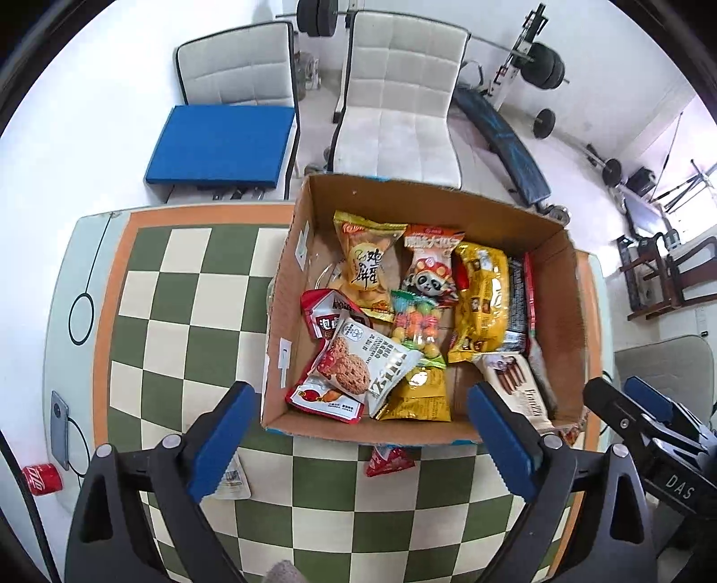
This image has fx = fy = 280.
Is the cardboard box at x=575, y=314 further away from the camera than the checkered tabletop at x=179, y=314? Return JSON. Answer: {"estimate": false}
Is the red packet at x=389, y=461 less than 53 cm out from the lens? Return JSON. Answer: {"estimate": true}
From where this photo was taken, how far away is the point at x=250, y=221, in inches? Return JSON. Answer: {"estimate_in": 14.7}
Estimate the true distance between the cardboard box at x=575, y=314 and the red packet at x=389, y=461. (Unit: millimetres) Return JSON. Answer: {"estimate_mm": 289}
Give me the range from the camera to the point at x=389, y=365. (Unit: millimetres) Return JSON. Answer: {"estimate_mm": 282}
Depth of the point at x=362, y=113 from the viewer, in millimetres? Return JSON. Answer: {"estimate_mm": 871}
